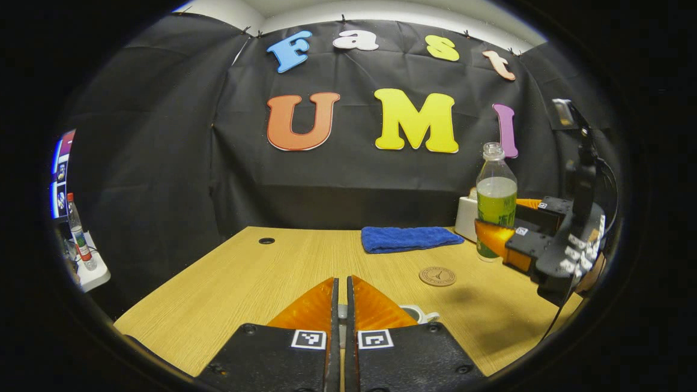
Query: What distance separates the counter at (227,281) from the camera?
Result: 0.302 m
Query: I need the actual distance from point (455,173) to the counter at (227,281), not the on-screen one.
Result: 0.815 m
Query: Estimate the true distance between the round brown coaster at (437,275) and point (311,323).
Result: 0.387 m
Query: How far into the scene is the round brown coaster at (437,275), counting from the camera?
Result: 0.368 m
